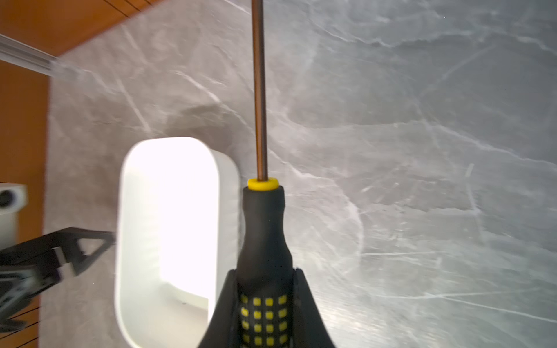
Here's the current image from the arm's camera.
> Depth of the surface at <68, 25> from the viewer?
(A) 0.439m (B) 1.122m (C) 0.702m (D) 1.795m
(A)
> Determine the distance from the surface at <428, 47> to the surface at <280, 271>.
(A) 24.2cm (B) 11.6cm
(A)
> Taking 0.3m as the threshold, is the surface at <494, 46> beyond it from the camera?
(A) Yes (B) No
(B)
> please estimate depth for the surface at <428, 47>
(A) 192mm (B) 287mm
(A)
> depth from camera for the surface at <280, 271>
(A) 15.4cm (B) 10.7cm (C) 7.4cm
(C)
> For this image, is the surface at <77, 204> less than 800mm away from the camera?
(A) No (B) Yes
(B)
